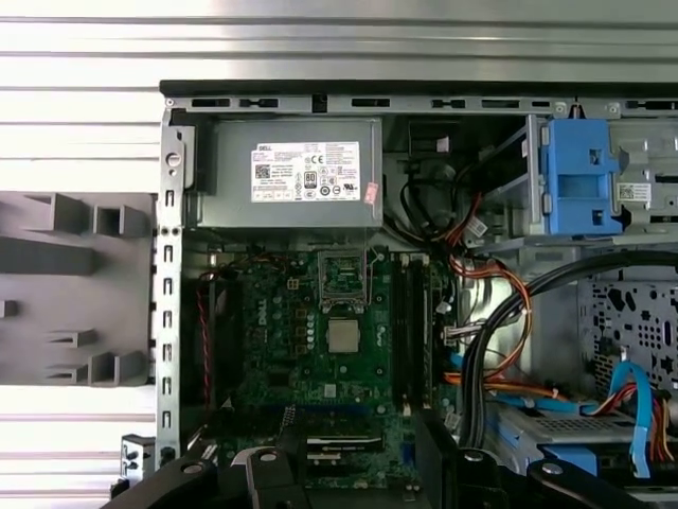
Q1. is the spot at pixel (543, 120) nearer to camera compared to the spot at pixel (423, 49)
A1. yes

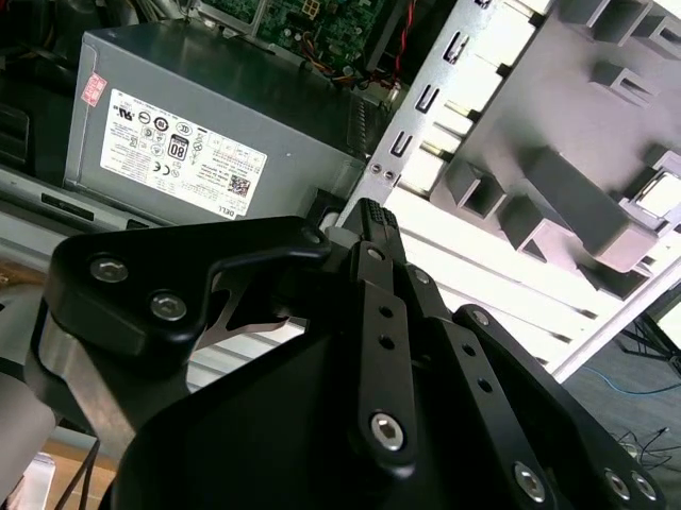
Q2. is the spot at pixel (23, 483) nearer to camera compared to the spot at pixel (54, 45)
A2. no

